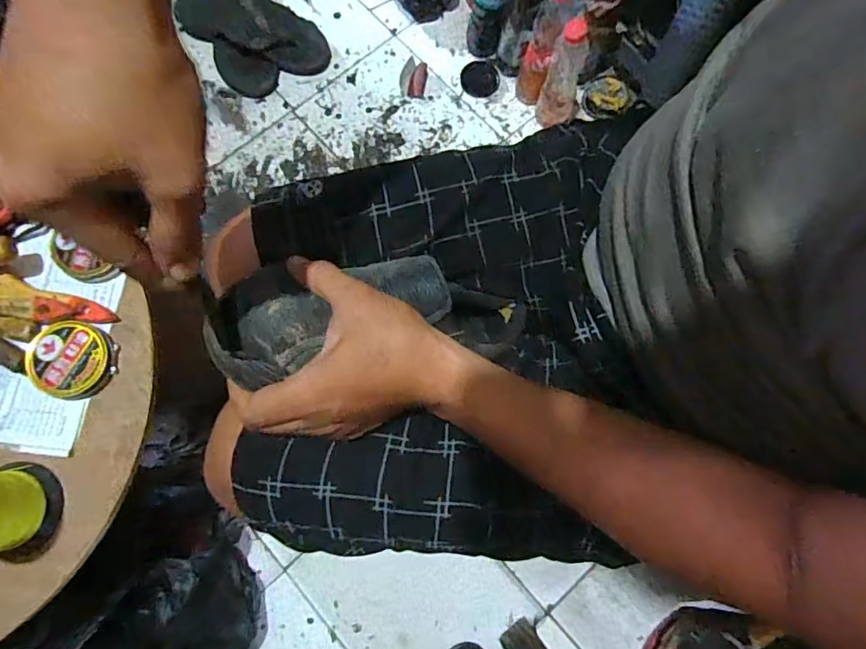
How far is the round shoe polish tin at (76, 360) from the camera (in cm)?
49.0
